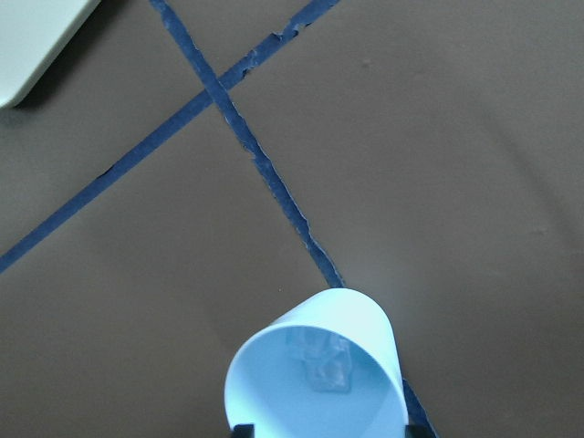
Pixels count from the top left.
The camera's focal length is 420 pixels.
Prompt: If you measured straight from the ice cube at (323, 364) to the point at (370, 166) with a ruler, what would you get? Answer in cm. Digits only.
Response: 11.6

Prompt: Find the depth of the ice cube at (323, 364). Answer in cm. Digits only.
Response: 24.2

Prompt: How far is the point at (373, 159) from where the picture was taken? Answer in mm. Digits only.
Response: 233

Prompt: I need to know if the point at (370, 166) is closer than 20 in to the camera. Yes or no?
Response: yes

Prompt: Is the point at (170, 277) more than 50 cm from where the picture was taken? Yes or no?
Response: no

